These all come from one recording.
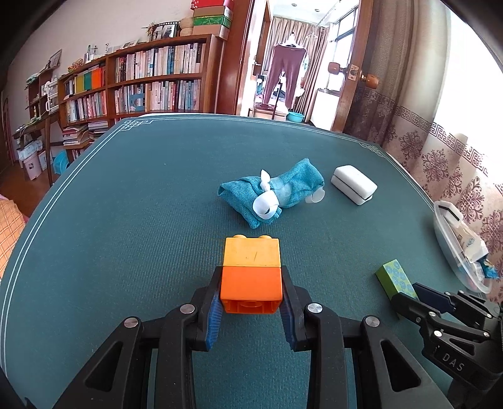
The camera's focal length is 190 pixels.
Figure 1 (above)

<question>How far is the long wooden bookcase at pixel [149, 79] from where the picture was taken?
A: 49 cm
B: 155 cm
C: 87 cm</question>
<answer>C</answer>
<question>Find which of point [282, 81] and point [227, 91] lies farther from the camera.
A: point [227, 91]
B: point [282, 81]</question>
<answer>B</answer>
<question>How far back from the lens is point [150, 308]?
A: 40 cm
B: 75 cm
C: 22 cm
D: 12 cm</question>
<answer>D</answer>
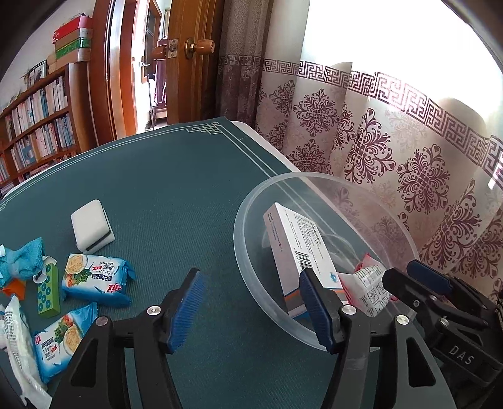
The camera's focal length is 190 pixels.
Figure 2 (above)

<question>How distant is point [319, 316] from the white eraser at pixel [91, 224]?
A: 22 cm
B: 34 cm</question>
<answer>A</answer>
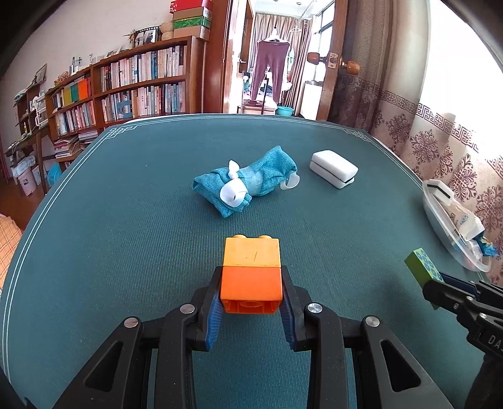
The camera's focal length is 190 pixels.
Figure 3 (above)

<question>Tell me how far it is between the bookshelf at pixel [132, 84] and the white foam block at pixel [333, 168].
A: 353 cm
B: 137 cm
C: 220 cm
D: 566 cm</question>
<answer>B</answer>
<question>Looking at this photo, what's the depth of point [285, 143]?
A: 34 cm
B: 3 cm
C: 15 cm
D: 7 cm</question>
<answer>A</answer>
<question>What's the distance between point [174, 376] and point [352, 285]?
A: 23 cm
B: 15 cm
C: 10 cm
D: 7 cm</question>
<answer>B</answer>
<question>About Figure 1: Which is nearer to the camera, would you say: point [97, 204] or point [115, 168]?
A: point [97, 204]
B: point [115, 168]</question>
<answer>A</answer>
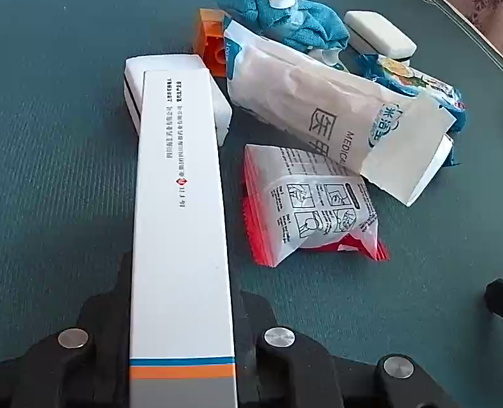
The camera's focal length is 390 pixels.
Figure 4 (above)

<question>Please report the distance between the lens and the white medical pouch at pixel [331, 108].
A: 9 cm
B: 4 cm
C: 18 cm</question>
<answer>C</answer>
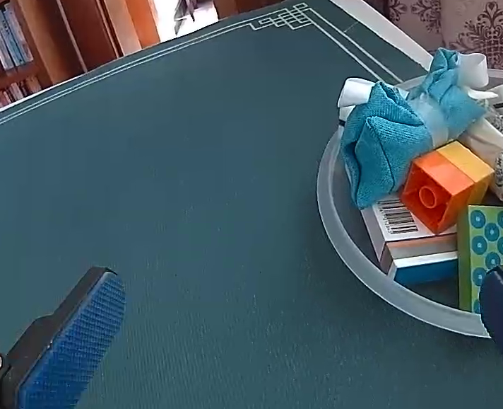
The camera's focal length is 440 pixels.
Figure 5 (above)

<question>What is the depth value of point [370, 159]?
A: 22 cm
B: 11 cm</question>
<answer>A</answer>
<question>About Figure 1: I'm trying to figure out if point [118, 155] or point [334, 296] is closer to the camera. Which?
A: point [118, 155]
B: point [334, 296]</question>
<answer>B</answer>
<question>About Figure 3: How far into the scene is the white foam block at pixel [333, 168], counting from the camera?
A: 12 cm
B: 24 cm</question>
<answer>B</answer>
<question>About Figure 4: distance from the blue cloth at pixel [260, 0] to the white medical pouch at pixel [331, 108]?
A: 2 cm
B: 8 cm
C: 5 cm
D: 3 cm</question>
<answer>B</answer>
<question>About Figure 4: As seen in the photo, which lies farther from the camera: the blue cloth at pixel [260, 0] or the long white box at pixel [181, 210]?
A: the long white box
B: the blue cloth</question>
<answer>B</answer>
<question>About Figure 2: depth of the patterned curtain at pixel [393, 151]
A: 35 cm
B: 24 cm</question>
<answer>B</answer>
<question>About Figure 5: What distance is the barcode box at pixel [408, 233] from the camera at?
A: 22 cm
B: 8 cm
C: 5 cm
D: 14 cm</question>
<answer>A</answer>
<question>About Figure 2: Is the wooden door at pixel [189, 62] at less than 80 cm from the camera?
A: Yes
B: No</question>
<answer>A</answer>
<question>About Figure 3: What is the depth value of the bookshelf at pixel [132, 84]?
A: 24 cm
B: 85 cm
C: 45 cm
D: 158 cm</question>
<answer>B</answer>
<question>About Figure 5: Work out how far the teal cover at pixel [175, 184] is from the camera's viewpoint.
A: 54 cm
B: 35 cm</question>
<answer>B</answer>
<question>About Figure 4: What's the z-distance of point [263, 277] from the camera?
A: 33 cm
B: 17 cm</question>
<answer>B</answer>
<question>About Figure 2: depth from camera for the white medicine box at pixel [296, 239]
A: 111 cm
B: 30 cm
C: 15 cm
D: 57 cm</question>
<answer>C</answer>
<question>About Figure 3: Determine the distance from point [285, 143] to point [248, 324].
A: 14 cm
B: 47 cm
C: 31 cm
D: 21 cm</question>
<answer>C</answer>
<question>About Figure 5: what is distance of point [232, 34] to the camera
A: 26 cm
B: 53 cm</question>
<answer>B</answer>
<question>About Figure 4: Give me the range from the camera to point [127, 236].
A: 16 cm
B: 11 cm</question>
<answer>A</answer>
